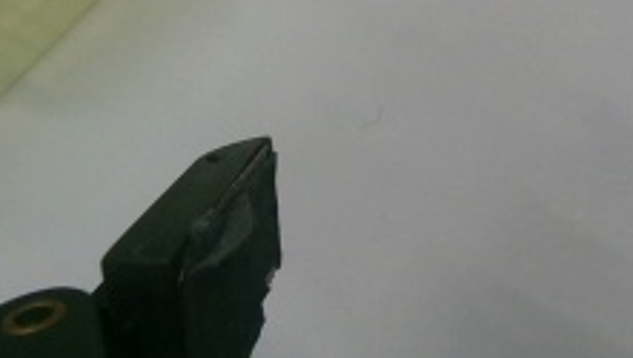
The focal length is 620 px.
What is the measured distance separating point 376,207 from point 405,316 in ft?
0.10

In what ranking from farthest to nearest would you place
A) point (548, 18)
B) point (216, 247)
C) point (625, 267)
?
point (548, 18), point (625, 267), point (216, 247)

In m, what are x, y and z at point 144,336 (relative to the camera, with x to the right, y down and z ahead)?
(-0.018, 0.017, 0.072)

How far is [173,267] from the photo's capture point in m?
0.07

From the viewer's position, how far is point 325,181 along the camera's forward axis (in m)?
0.17

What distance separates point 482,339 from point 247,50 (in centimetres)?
11.2

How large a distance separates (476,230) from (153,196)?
0.09 metres

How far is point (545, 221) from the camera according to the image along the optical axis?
157 mm

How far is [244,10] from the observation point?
8.10 inches

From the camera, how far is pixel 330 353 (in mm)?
156

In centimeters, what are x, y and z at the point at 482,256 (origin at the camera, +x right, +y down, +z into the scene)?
(4.3, 2.0, 15.7)

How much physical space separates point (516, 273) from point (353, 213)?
0.05 m

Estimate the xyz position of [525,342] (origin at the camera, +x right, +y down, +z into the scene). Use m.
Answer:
(0.051, 0.040, 0.147)

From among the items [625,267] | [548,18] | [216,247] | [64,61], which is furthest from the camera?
[64,61]

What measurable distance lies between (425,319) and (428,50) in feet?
0.27

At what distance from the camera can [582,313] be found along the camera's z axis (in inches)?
5.75

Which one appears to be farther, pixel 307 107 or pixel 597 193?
pixel 307 107

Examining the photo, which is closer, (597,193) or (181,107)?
(597,193)

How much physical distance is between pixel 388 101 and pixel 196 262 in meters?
0.12

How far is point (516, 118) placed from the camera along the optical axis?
170 mm

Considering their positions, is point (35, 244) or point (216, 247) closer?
point (216, 247)

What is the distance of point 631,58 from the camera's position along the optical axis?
17.1 cm

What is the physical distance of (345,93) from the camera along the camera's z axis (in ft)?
0.61
